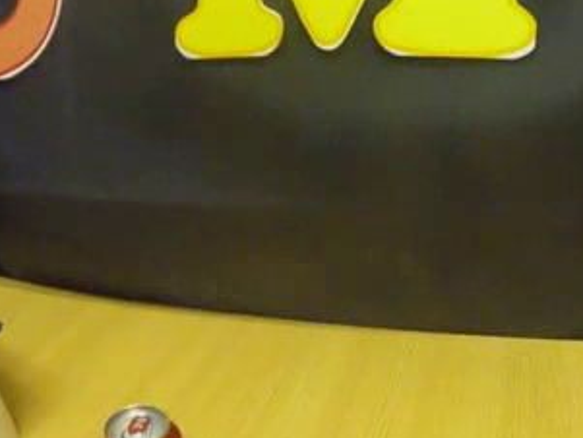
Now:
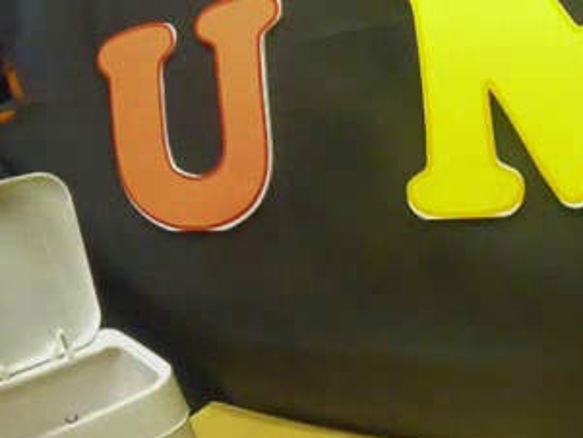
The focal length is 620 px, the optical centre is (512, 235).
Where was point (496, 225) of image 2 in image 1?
[255, 66]
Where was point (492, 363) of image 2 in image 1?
[238, 214]
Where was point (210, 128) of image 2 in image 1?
out of view
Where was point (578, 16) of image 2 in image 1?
out of view
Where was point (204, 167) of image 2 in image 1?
out of view
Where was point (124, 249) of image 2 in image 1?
out of view
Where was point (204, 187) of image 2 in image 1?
out of view
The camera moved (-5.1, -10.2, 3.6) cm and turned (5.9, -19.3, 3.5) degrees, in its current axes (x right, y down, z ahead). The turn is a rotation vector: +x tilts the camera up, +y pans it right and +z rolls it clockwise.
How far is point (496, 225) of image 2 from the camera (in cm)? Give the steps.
Same point in image 1: (255, 66)
Lens distortion: too large to triangulate
Estimated depth ≈ 59.1 cm
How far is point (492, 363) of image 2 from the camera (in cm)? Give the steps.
Same point in image 1: (238, 214)
Lens distortion: too large to triangulate
Estimated depth ≈ 65.3 cm
